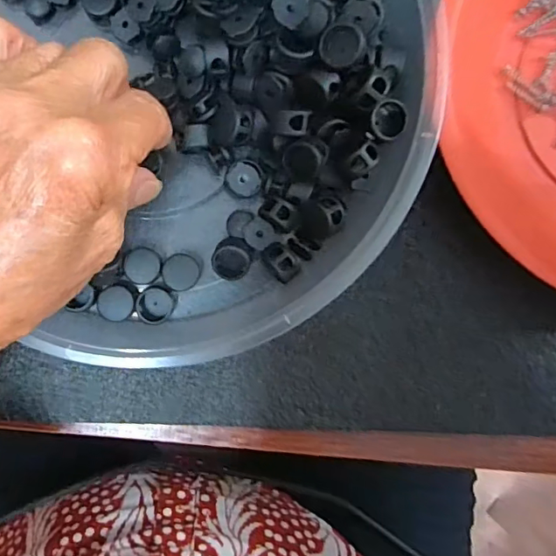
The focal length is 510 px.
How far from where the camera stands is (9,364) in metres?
0.23

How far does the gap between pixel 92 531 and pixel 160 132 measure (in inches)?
9.74

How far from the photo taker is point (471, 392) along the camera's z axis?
251 millimetres

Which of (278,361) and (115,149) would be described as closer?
(115,149)

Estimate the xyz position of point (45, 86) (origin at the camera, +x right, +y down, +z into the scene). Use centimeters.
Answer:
(-7.1, -5.8, 14.2)

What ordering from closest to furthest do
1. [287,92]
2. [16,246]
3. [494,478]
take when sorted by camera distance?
[16,246] → [287,92] → [494,478]

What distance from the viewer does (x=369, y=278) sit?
247 millimetres

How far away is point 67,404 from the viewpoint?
226 millimetres

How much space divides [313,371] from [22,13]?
218mm

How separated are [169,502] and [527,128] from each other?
275 millimetres

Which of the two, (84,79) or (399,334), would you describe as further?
(399,334)

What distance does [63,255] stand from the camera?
147 millimetres

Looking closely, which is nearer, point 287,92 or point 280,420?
point 287,92

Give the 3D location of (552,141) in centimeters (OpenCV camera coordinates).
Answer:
(11.4, -6.0, 25.1)

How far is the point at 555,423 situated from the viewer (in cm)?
25.5

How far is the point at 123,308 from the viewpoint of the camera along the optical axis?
22.0 cm

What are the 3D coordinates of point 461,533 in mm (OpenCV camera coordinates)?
(126, 188, 407)

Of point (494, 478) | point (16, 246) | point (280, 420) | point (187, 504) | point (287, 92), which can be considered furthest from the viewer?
point (494, 478)

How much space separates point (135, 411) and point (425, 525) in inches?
10.32

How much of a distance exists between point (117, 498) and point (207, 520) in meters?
0.06

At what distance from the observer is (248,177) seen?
0.735ft

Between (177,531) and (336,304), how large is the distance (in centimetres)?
16.1

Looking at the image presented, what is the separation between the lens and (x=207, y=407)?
23.5 cm
